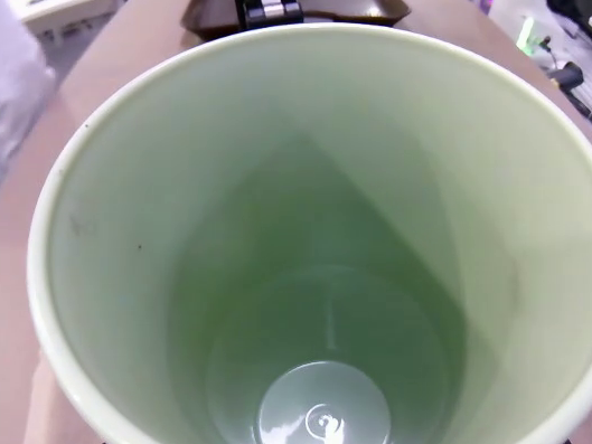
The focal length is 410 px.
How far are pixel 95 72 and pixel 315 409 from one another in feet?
1.56

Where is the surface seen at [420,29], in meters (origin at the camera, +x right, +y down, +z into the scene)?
(0.162, -0.255, 0.478)

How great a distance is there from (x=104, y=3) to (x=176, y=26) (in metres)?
0.48

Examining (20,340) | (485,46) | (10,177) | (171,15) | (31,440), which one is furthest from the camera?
(171,15)

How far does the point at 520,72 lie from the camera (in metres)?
0.41

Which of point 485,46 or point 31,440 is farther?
point 485,46

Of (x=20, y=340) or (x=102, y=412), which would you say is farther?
(x=20, y=340)

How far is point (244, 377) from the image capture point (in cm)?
15.2

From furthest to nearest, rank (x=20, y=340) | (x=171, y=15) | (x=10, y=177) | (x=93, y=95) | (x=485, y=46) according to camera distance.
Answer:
1. (x=171, y=15)
2. (x=485, y=46)
3. (x=93, y=95)
4. (x=10, y=177)
5. (x=20, y=340)

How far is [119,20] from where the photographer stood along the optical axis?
57.7cm

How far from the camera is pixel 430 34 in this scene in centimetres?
47.1

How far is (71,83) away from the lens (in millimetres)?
438

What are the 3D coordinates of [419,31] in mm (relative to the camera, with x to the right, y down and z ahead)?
(158, -248, 473)

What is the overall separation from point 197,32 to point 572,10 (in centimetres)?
231.1

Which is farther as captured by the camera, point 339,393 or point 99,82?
point 99,82

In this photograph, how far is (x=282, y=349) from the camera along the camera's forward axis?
16.1 cm

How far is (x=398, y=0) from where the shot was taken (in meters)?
0.48

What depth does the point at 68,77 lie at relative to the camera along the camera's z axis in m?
0.45

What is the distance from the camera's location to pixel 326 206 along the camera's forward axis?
137 millimetres

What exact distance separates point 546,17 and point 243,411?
920 mm

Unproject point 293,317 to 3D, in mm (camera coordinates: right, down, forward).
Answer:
(-1, 38, 159)

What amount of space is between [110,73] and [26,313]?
327 mm
